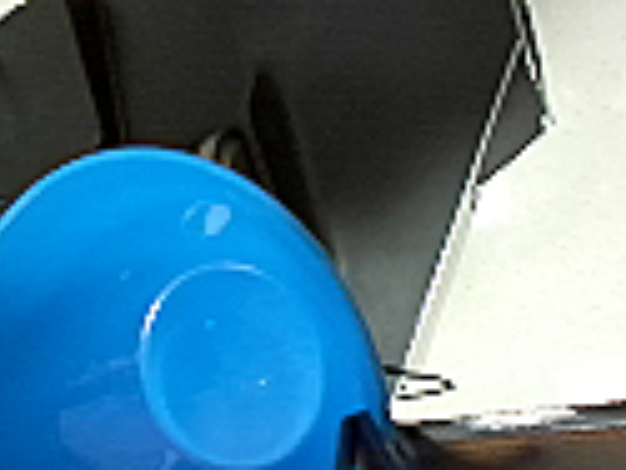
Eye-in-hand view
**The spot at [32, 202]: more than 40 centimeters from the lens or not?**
no

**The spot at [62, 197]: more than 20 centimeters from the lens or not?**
no

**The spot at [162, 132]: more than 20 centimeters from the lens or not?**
yes

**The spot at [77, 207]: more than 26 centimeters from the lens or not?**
no

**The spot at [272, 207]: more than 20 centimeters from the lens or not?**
no

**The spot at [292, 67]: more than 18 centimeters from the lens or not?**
yes

